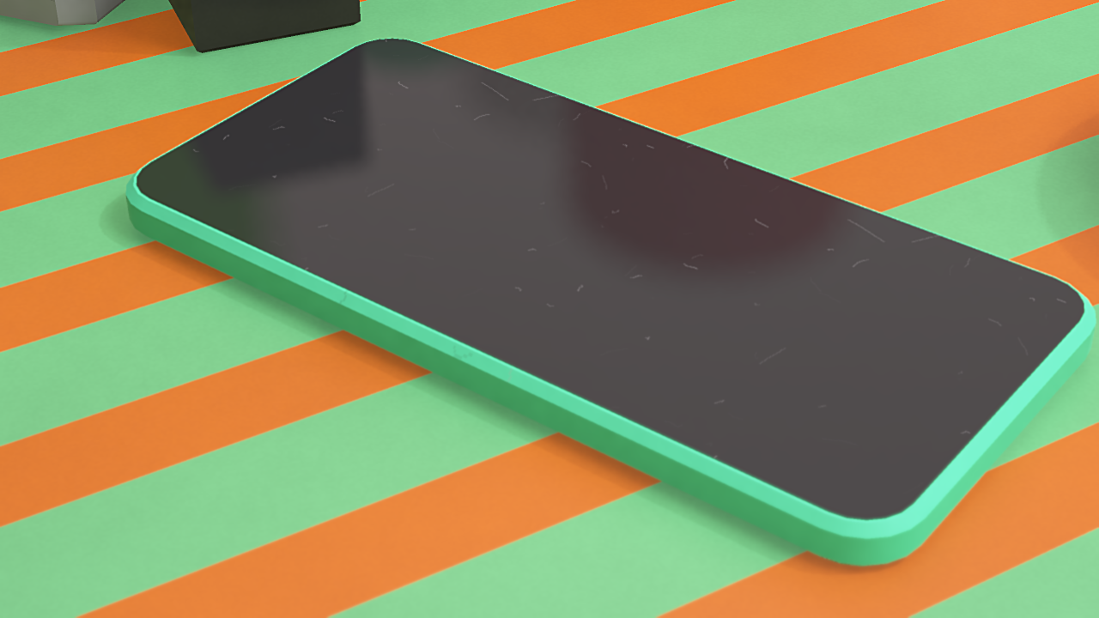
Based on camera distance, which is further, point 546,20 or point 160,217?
point 546,20

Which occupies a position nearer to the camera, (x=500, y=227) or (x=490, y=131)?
(x=500, y=227)

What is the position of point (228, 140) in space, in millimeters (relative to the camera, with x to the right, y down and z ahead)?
(-57, -30, 349)

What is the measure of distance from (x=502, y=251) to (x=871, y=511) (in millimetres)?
82

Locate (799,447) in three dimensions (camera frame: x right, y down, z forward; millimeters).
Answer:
(36, 20, 279)

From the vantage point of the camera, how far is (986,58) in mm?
391

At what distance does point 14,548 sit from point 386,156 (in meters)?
0.10

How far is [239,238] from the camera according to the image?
12.73 inches

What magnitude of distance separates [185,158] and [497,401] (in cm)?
8.4

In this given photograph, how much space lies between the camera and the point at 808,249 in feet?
1.05

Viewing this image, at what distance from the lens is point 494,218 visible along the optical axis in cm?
32.8

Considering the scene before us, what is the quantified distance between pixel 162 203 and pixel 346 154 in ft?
0.11

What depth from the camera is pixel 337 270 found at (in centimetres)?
31.5

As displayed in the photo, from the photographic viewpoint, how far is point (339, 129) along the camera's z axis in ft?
1.16

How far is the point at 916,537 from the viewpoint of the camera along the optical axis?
0.27m

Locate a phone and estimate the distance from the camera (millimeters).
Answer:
[631, 290], 311 millimeters

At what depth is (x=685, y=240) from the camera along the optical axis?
1.058 feet
